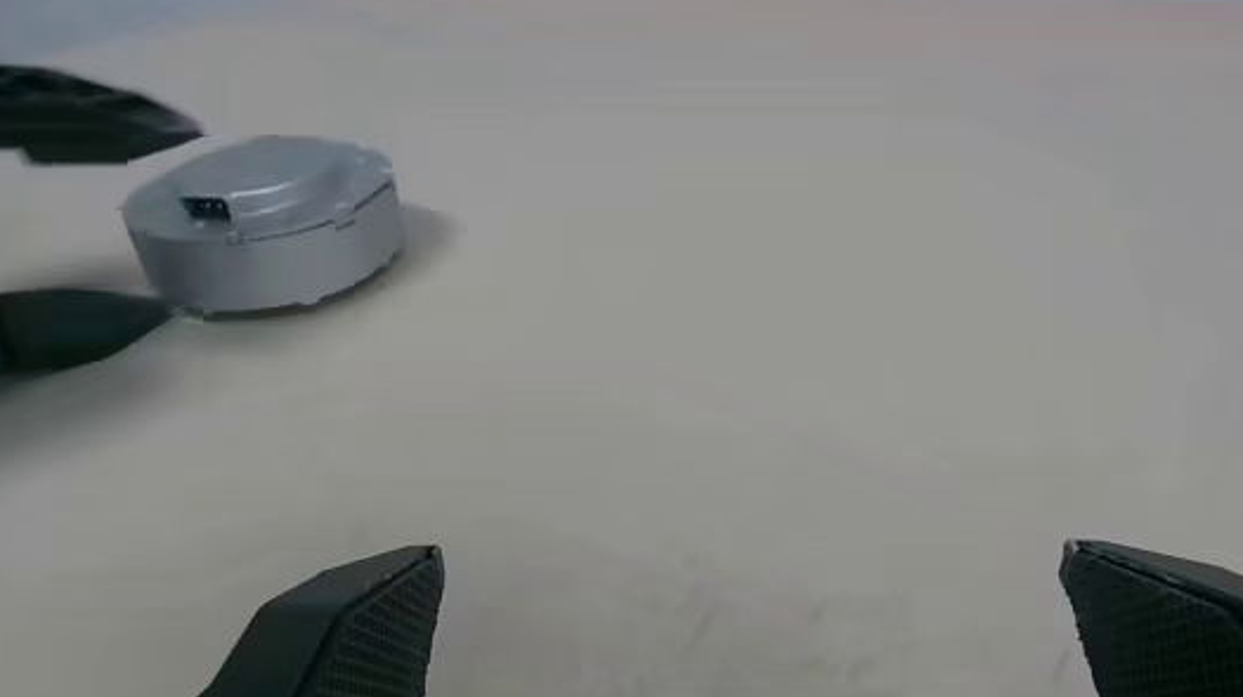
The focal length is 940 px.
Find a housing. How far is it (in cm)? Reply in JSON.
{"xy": [265, 218], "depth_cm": 28.0}
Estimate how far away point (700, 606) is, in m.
0.190
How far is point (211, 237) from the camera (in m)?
0.277
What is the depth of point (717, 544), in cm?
20.3
